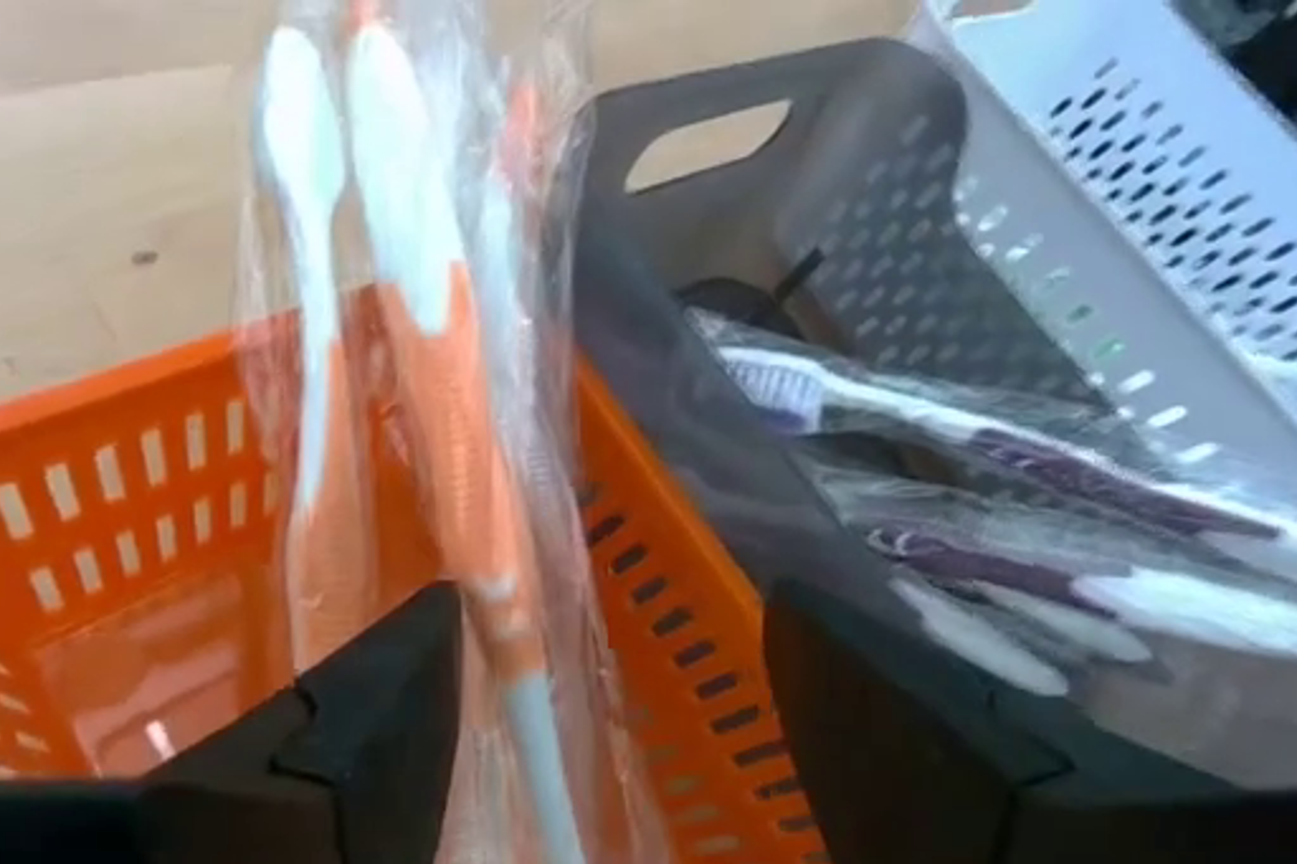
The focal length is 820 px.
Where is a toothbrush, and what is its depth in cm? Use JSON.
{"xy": [429, 305], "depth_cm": 12.1}
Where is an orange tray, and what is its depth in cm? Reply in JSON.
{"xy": [39, 535], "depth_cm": 12.7}
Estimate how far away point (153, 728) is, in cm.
14.8
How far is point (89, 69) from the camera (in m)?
0.205
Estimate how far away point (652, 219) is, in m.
0.216
